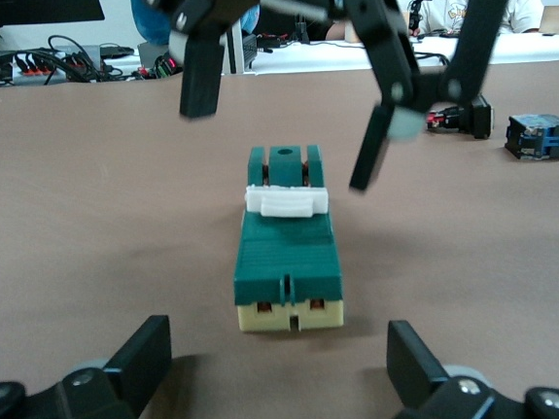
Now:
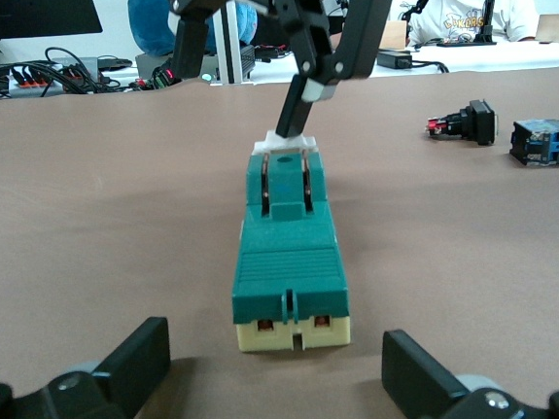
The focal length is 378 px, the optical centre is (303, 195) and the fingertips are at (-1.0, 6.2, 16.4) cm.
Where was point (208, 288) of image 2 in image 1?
[211, 273]
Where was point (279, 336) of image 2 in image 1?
[277, 318]
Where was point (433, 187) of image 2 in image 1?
[428, 179]
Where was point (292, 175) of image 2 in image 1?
[291, 166]
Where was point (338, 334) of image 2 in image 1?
[332, 317]
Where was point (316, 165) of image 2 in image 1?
[315, 157]
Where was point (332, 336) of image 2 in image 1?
[327, 319]
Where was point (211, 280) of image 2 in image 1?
[214, 266]
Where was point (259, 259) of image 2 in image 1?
[259, 246]
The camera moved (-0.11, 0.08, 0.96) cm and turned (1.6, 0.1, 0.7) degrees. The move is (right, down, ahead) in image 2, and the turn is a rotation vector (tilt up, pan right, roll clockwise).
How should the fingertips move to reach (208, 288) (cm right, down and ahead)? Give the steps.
Same point in image 1: (211, 273)
Lens distortion: small
Corrected for the turn = (211, 273) rotated by (-1.6, -0.1, -0.7) degrees = (211, 285)
Parallax in x = 211 - 208 = 3 px, too small to triangulate
Depth: about 18.3 cm
Right of the camera = (x - centre x) * depth / focal length = (208 - 303) * 18.3 / 378 = -4.6 cm
Down from the camera = (y - centre y) * depth / focal length = (288 - 195) * 18.3 / 378 = 4.5 cm
Offset = (right, down, depth) - fingertips = (-4.6, 4.5, 18.3) - (-1.0, 6.2, 16.4) = (-3.6, -1.7, 1.9) cm
Between the fingers? no
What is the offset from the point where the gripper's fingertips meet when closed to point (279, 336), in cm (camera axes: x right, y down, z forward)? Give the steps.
Same point in image 1: (277, 318)
Lens distortion: small
Corrected for the turn = (277, 318) rotated by (-1.6, -0.1, -0.7) degrees = (278, 330)
Parallax in y = 330 - 336 = -6 px, too small to triangulate
Depth: about 14.3 cm
Right of the camera = (x - centre x) * depth / focal length = (279 - 303) * 14.3 / 378 = -0.9 cm
Down from the camera = (y - centre y) * depth / focal length = (336 - 195) * 14.3 / 378 = 5.3 cm
Offset = (right, down, depth) - fingertips = (-0.9, 5.3, 14.3) - (-1.0, 6.2, 16.4) = (0.1, -0.9, -2.1) cm
Between the fingers? maybe
